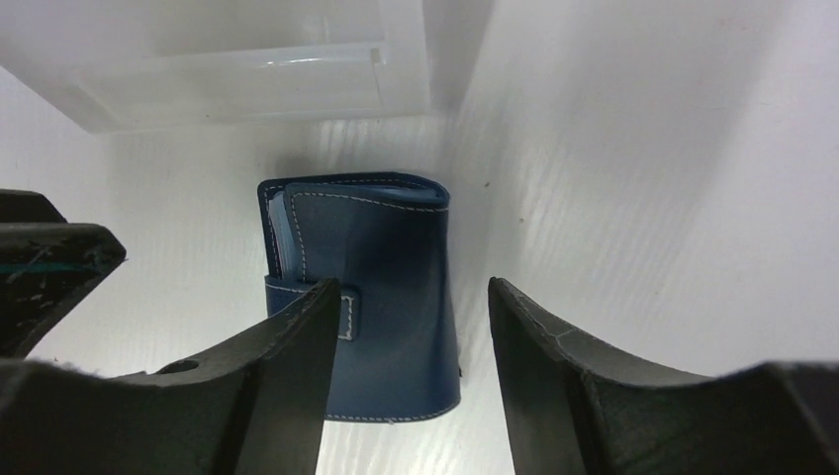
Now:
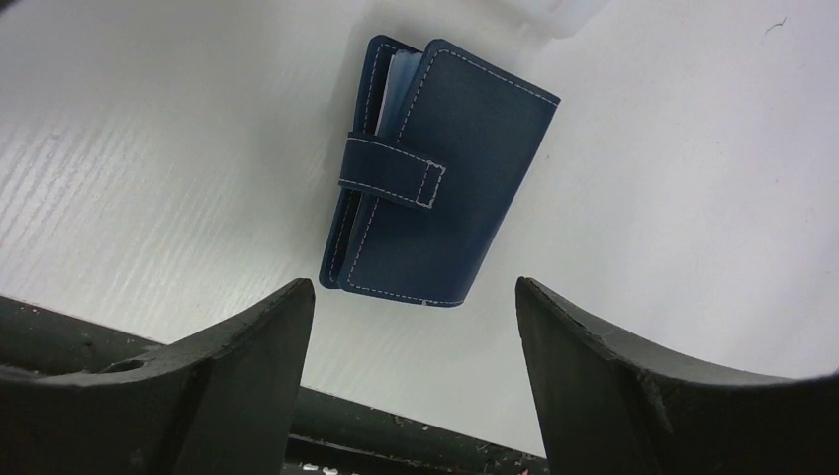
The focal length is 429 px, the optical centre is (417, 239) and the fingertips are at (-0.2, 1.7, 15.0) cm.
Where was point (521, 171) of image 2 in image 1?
[443, 273]
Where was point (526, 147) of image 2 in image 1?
[432, 252]
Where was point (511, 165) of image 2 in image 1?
[427, 274]
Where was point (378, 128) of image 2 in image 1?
[282, 271]
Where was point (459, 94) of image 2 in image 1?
[337, 224]
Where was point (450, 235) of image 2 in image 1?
[395, 351]
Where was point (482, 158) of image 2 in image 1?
[391, 276]
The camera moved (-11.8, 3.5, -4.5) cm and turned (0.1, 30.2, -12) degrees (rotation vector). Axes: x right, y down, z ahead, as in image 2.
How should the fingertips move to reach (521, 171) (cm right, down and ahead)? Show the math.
In image 1: (443, 273)
Lens distortion: small
Without the rotation = (443, 273) rotated by (-0.1, -30.2, 12) degrees = (193, 257)
Parallax in x = 193 − 521 = -328 px
Pixels from centre = 193 − 417 = -224 px
Depth = (focal length × move right − pixels from centre × move ahead) ÷ parallax = (429 × (-11.8) − (-224) × (-4.5)) ÷ (-328) = (-5062.2 − 1008) ÷ (-328) = -6070.2 ÷ (-328) = 18.5 cm
Right of the camera = (x − centre x) × depth ÷ focal length = (521 − 417) × 18.5 ÷ 429 = 4.5 cm
Down from the camera = (y − centre y) × depth ÷ focal length = (171 − 239) × 18.5 ÷ 429 = -2.9 cm
Offset = (right, down, depth) − fingertips = (4.5, -2.9, 18.5) − (-0.2, 1.7, 15.0) = (4.7, -4.6, 3.5) cm
Between the fingers? no
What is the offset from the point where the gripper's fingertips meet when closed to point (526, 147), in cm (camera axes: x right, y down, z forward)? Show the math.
In image 1: (432, 252)
Lens distortion: small
Without the rotation = (432, 252) rotated by (-0.1, -30.2, 12) degrees = (185, 231)
Parallax in x = 185 − 526 = -341 px
Pixels from centre = 185 − 417 = -232 px
Depth = (focal length × move right − pixels from centre × move ahead) ÷ parallax = (429 × (-11.8) − (-232) × (-4.5)) ÷ (-341) = (-5062.2 − 1044) ÷ (-341) = -6106.2 ÷ (-341) = 17.9 cm
Right of the camera = (x − centre x) × depth ÷ focal length = (526 − 417) × 17.9 ÷ 429 = 4.5 cm
Down from the camera = (y − centre y) × depth ÷ focal length = (147 − 239) × 17.9 ÷ 429 = -3.8 cm
Offset = (right, down, depth) − fingertips = (4.5, -3.8, 17.9) − (-0.2, 1.7, 15.0) = (4.7, -5.5, 2.9) cm
Between the fingers? no
